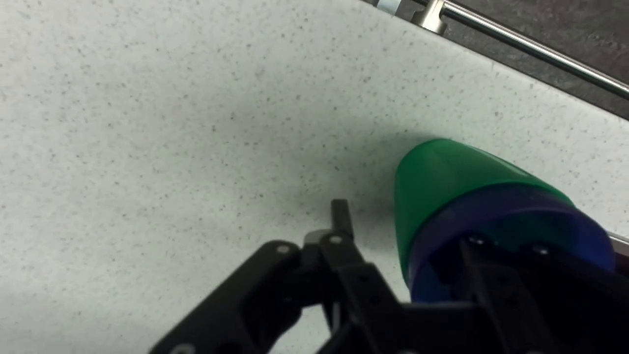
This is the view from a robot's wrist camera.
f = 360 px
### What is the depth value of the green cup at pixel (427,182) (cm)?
It's roughly 17.3cm from the lens.

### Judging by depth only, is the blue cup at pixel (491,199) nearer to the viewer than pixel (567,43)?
Yes

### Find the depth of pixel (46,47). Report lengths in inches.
Roughly 7.6in from the viewpoint.

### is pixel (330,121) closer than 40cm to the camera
Yes

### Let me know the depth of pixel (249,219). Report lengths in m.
Roughly 0.245m from the viewpoint.

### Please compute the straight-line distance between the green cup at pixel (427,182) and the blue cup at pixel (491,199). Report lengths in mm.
The distance is about 36mm.

